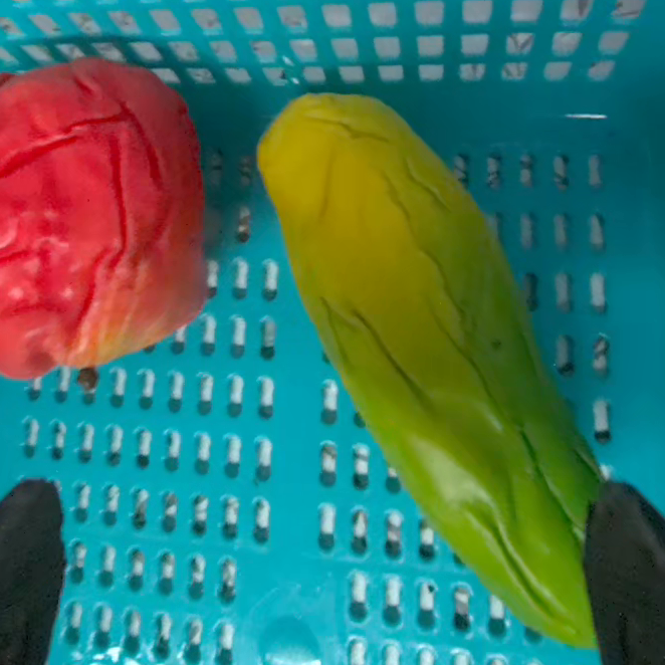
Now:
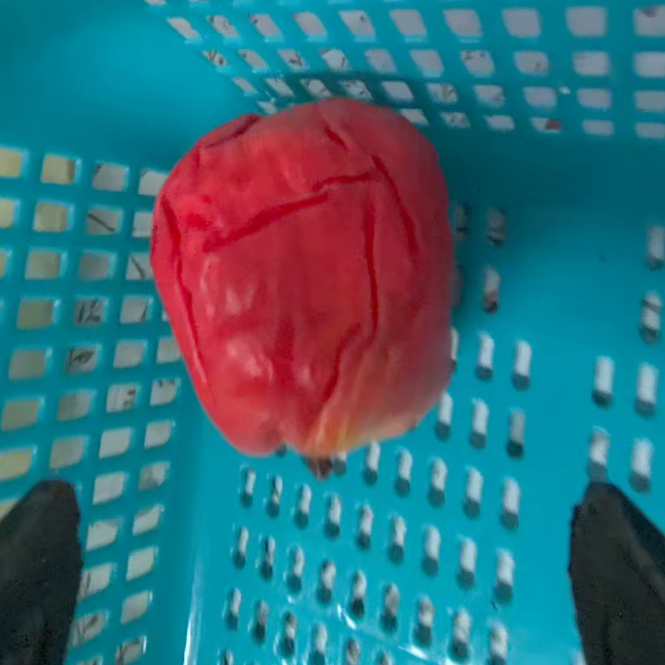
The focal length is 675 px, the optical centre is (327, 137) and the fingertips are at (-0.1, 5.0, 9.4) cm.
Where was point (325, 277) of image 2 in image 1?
[78, 206]
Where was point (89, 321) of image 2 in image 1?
out of view
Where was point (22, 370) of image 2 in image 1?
out of view
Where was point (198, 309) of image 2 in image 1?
out of view
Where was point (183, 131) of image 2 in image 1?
out of view
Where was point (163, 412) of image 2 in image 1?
out of view
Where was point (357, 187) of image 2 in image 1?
[104, 127]
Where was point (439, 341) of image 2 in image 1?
[190, 261]
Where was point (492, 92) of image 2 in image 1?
[262, 47]
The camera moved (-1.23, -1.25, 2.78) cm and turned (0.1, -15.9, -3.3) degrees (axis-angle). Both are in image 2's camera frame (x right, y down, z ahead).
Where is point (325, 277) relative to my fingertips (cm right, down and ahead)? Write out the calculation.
In image 1: (78, 206)
Lens distortion: small
Corrected for the turn = (78, 206) rotated by (-0.1, 15.9, 3.3) degrees = (272, 195)
Disparity in y = 195 - 277 = -82 px
Pixels from centre = 195 - 137 = 58 px
Depth = (focal length * move down - pixels from centre * move ahead) / disparity = (675 * (-1.25) - 58 * 2.78) / (-82) = (-843.75 - 161.24) / (-82) = -1004.99 / (-82) = 12.3 cm
Right of the camera = (x - centre x) * depth / focal length = (325 - 327) * 12.3 / 675 = 0.0 cm
Down from the camera = (y - centre y) * depth / focal length = (277 - 137) * 12.3 / 675 = 2.6 cm
Offset = (right, down, depth) - fingertips = (0.0, 2.6, 12.3) - (-0.1, 5.0, 9.4) = (0.1, -2.4, 2.9) cm
Is that point where the fingertips would close? no
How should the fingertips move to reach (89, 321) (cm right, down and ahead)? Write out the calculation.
In image 1: out of view, so can't triangulate
Estimated depth: about 17.1 cm
Right of the camera: about -6.0 cm
Down from the camera: about 4.4 cm
Offset = (right, down, depth) - fingertips = (-6.0, 4.4, 17.1) - (-0.1, 5.0, 9.4) = (-5.9, -0.6, 7.7) cm
Is that point where the fingertips would close? no
